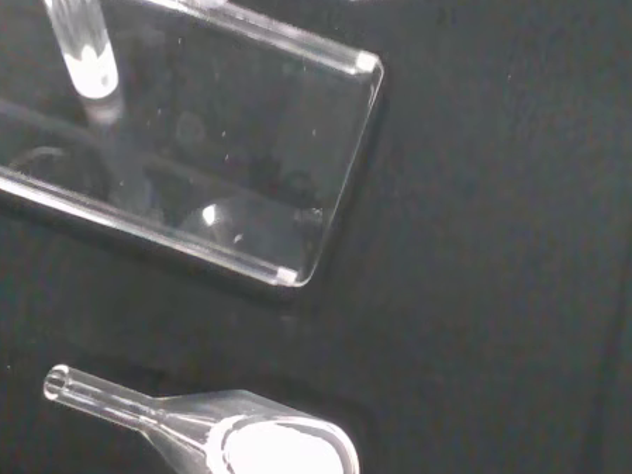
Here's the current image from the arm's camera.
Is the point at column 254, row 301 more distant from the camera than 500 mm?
No.

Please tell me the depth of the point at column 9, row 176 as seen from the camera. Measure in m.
~0.314 m.

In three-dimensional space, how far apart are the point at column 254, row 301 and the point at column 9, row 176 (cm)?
~10.0 cm.

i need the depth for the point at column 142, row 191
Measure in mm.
~318 mm.

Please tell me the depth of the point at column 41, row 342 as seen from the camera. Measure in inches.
~11.8 in.

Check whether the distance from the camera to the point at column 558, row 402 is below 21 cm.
No.

